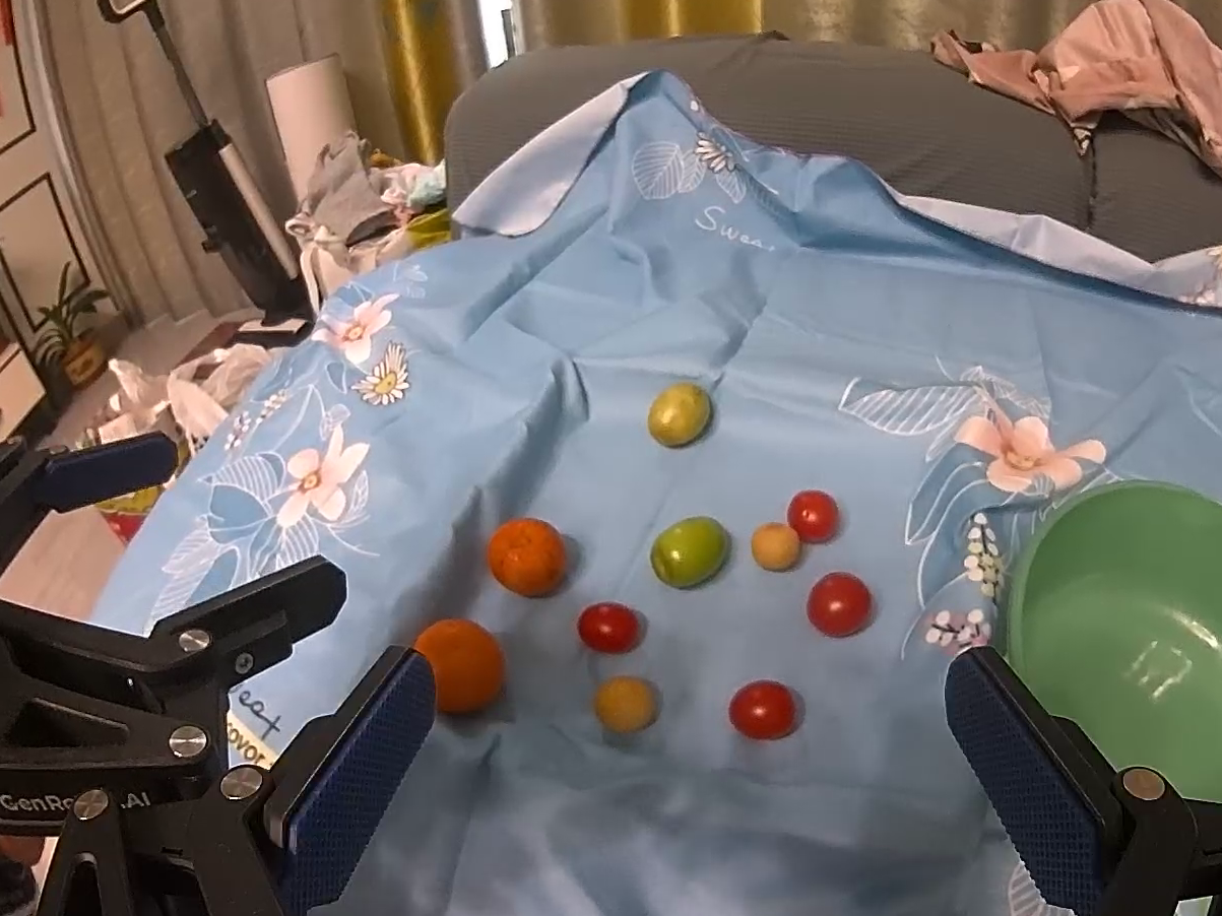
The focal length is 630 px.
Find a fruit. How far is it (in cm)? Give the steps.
Location: (686, 551)
Edges: (656, 576), (725, 529)
Size in the image = √((725 - 656)² + (576 - 529)²) = 83 px
True size ≈ 4.3 cm
Distance = focal length × true size / size in the image = 630 × 4.3 / 83 = 32.6 cm
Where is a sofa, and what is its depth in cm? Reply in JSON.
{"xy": [795, 79], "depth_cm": 56.1}
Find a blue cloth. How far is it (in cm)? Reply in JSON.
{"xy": [795, 842], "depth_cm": 21.8}
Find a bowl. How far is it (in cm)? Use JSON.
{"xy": [1183, 649], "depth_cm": 25.3}
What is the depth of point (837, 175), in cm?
54.0
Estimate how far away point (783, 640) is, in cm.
29.8
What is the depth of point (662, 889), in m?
0.208
